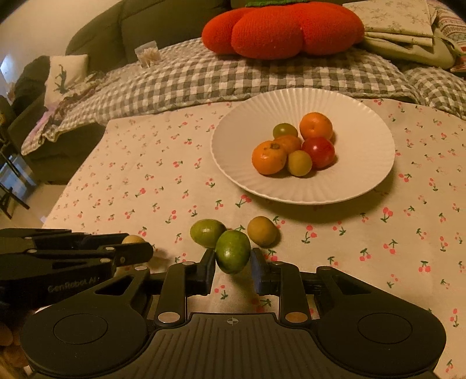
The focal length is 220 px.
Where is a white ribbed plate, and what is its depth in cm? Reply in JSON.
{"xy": [364, 145], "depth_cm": 21.5}
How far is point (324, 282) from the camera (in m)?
0.077
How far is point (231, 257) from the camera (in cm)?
13.3
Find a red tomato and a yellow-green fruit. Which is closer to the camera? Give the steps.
Red tomato: pixel (321, 150), depth ≈ 21.4 cm
Yellow-green fruit: pixel (262, 232), depth ≈ 18.6 cm
Compare the depths: 18.6 < 21.4
Closer to the camera: yellow-green fruit
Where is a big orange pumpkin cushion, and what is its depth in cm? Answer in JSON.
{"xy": [272, 32], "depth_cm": 27.7}
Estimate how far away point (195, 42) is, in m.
0.635
